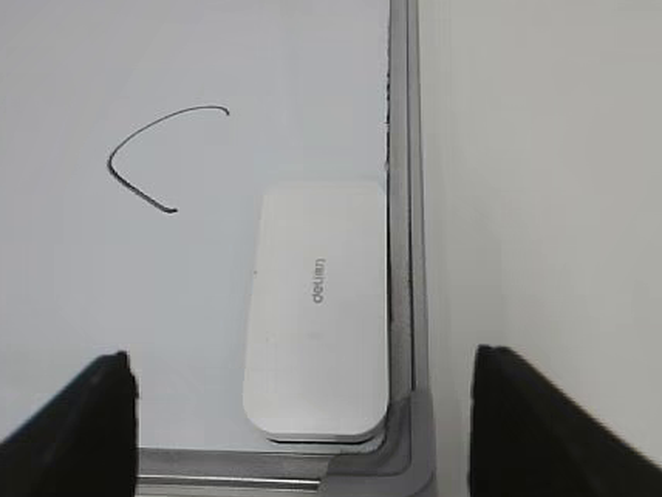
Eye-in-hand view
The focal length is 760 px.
Q: Tell me how far into the scene the white eraser at (319, 316) sits, measured from the camera. A rough figure will do.
A: 358 millimeters
Q: Would a 30 millimeters slot accommodate the white eraser at (319, 316) widthwise? Return a boolean.
A: False
